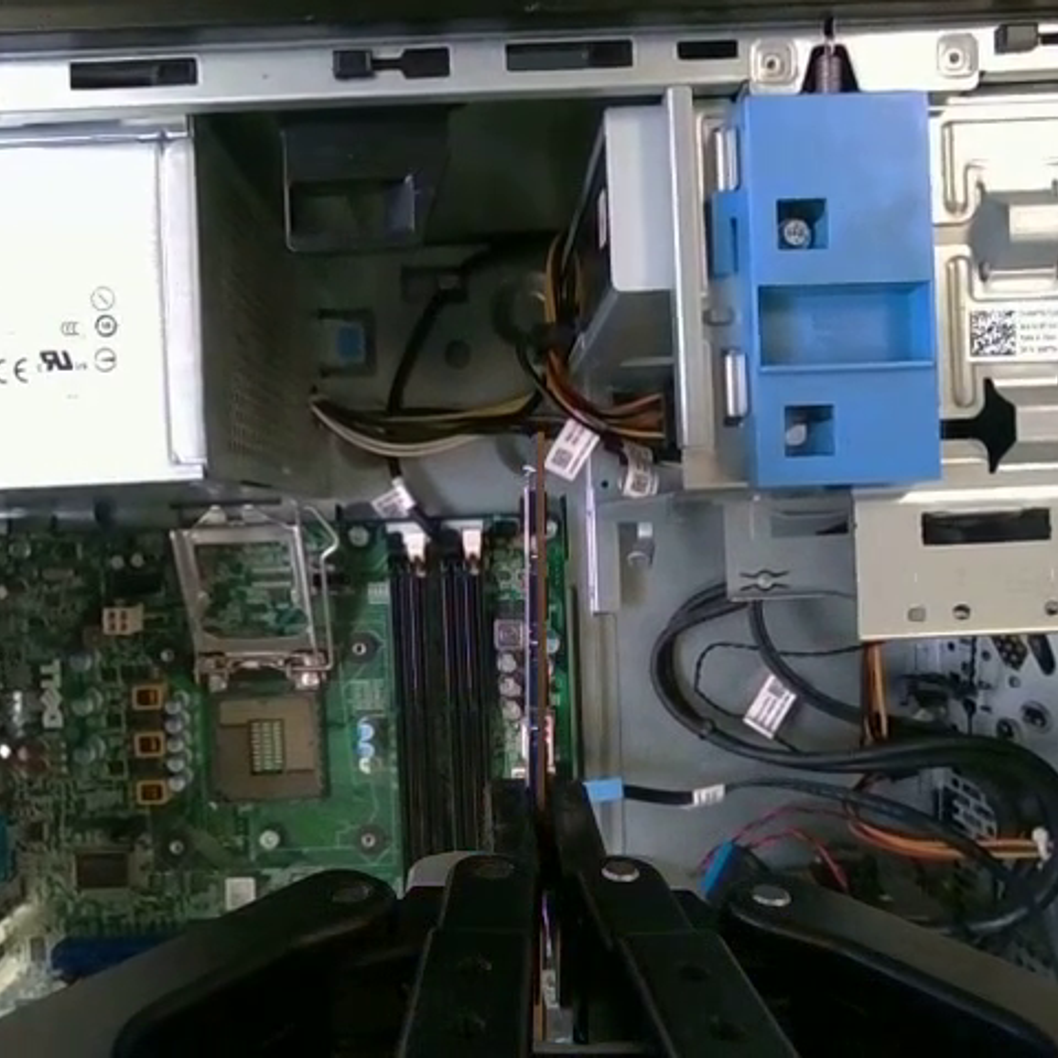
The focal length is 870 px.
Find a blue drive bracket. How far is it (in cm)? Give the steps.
Location: (825, 285)
Opposite edges: (815, 92), (829, 484)
Size in pixels = sqrt((829 - 815)^2 + (484 - 92)^2) = 392 px
Physical size ≈ 8.2 cm
Distance = focal length * physical size / size in pixels = 870 * 8.2 / 392 = 18.2 cm
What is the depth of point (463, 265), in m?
0.341
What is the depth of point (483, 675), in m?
0.330
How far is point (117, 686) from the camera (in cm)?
33.6
